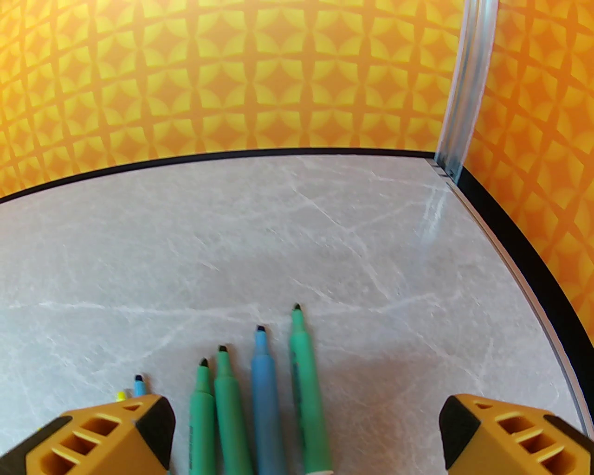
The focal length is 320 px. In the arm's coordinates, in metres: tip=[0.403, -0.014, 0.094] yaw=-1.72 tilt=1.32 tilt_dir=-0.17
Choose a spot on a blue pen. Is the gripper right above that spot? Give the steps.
Blue pen: pixel (267, 411)
Going straight down, the gripper lands at: (294, 459)
Error right in the image: about -0.016 m
Error up in the image: about 0.025 m
Image right, in the arm's axes = (cos(yaw), sin(yaw)) = (cos(-1.72), sin(-1.72)) = (-0.149, -0.989)
Image up, in the arm's axes = (-sin(yaw), cos(yaw)) = (0.989, -0.149)
Move = error right * image right + error up * image up = -0.016 * (-0.149, -0.989) + 0.025 * (0.989, -0.149) = (0.027, 0.012) m
Goal = tip + move = (0.403, -0.014) + (0.027, 0.012) = (0.430, -0.002) m
Distance to move = sqrt(0.027^2 + 0.012^2) = 0.030 m
Lined up (within 0.02 m)? 0.030 >= 0.02, so no
